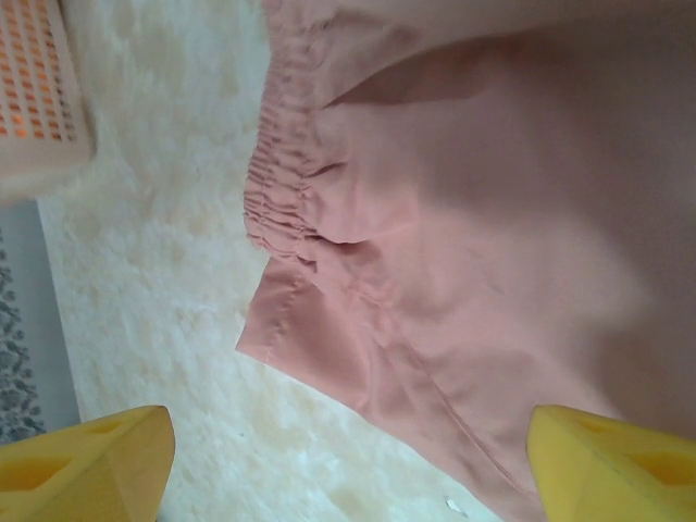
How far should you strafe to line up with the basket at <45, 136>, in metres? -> Left 0.263 metres.
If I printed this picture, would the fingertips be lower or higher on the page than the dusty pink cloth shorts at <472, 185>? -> Lower.
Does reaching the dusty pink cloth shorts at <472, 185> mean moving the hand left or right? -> Right.
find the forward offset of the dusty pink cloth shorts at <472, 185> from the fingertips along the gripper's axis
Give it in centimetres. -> 4.8 centimetres.
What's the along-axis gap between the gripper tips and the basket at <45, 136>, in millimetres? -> 313 millimetres.
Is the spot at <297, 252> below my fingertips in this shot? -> No.
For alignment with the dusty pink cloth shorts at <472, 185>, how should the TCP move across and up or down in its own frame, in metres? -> Right 0.034 metres; up 0.041 metres.
